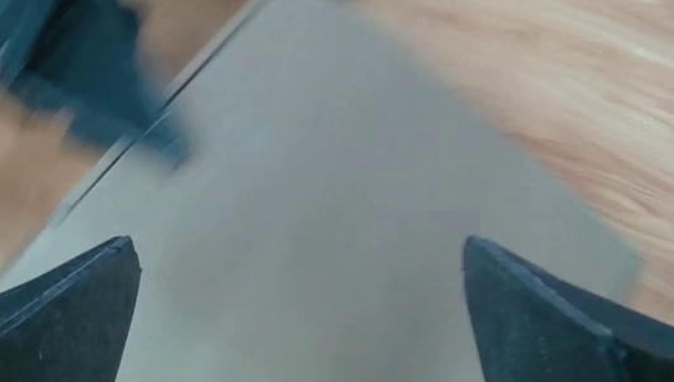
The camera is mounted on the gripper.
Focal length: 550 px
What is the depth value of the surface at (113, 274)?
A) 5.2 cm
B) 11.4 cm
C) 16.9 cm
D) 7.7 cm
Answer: B
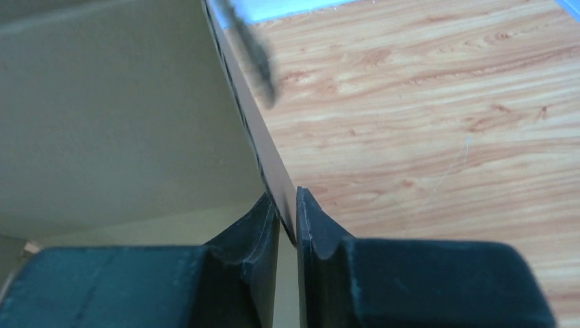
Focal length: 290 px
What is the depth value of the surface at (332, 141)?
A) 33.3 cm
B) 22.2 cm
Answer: A
